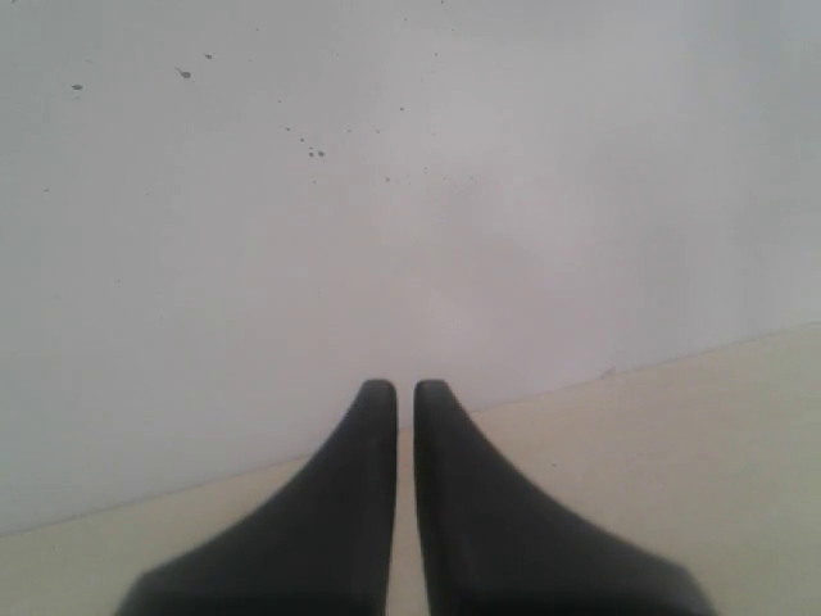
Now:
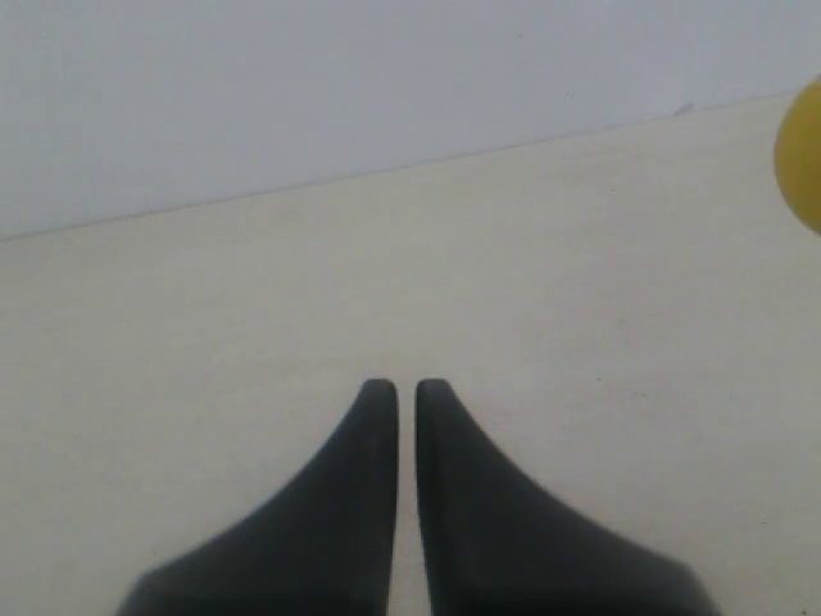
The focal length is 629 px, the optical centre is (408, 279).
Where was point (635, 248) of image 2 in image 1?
hidden
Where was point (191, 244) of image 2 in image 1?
[134, 551]
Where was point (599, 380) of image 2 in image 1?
out of view
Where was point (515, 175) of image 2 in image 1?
hidden
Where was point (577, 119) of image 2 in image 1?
[510, 392]
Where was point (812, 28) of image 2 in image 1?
[698, 306]
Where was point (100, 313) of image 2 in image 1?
out of view
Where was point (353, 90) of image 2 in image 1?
[301, 381]
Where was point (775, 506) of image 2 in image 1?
out of view
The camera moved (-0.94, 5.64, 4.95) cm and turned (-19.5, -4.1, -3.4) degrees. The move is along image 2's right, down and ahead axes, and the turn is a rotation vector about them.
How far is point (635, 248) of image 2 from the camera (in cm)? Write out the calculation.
Match in image 1: hidden, so can't triangulate
Depth by eye ≈ 47.7 cm
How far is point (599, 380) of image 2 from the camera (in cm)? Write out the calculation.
Match in image 1: out of view, so can't triangulate
Depth by eye ≈ 37.5 cm
